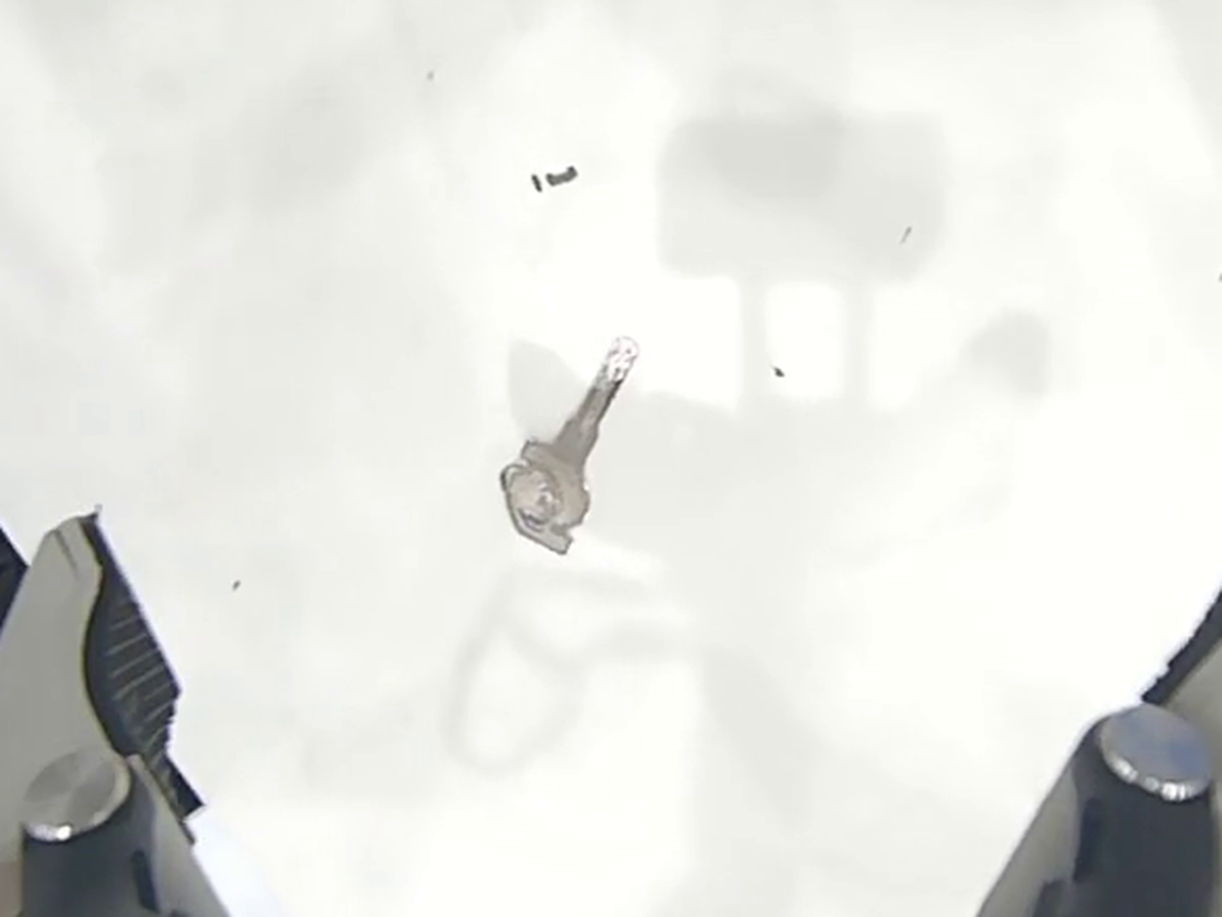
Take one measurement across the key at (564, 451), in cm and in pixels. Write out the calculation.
Real size ≈ 6.3 cm
Opposite edges: (523, 535), (621, 338)
Size in the image = √((621 - 523)² + (535 - 338)²) = 220 px
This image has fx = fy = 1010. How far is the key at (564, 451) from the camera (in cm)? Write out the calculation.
Depth = focal length × real size / size in the image = 1010 × 6.3 / 220 = 28.9 cm
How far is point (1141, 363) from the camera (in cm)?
25.0
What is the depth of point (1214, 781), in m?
0.077
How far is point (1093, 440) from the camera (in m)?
0.257
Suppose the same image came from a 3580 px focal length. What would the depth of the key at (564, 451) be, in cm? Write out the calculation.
Depth = focal length × real size / size in the image = 3580 × 6.3 / 220 = 102.5 cm
